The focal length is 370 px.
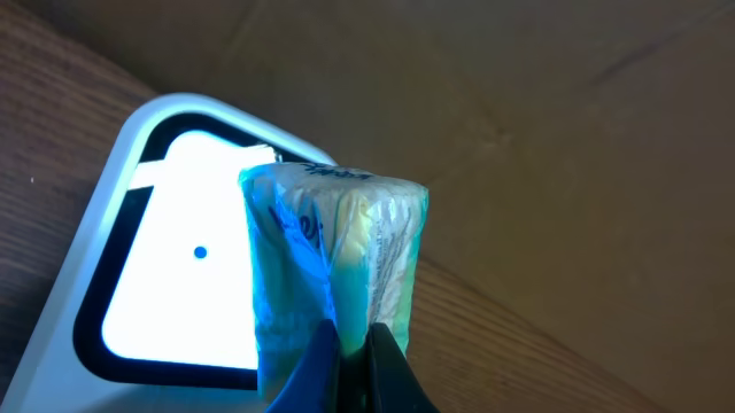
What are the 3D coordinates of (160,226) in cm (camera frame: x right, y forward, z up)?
(-6.3, 11.4, -0.7)

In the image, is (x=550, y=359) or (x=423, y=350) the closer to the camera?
(x=423, y=350)

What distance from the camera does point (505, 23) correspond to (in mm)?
164

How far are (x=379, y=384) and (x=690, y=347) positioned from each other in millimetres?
454

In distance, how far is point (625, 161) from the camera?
20.9cm

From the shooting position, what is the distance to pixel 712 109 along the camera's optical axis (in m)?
0.179

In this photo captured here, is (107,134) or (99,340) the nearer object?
(99,340)

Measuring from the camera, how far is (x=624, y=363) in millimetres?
415

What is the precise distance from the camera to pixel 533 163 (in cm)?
22.2

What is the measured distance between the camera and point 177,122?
0.399 ft

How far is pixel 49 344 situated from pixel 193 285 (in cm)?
3.7

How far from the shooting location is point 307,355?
0.073 m

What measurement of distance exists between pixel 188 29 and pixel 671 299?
406 mm

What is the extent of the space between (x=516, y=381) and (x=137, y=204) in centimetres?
32.2

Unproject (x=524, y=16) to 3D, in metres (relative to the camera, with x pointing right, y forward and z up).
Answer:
(0.070, 0.161, 0.082)

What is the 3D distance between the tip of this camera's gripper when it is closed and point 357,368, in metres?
0.015

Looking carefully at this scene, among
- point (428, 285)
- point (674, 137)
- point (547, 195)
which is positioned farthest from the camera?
point (428, 285)

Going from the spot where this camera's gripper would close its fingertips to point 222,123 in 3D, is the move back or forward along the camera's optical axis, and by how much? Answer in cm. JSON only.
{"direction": "forward", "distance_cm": 3.5}

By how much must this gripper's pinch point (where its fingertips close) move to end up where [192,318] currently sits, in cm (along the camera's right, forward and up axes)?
(-5.4, 2.1, -0.1)

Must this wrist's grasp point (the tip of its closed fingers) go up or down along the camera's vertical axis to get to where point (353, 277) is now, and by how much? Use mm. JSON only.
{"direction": "up", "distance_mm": 19}

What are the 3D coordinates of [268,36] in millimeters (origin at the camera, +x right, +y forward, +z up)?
(-49, 187, 85)

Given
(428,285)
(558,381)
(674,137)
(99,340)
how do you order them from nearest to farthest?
(99,340) < (674,137) < (428,285) < (558,381)

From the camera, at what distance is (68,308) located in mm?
98

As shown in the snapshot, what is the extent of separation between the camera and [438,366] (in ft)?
0.873

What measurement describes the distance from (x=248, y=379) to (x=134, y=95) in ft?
0.562

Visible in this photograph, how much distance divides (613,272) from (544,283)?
0.171 feet

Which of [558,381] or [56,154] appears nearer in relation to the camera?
[56,154]
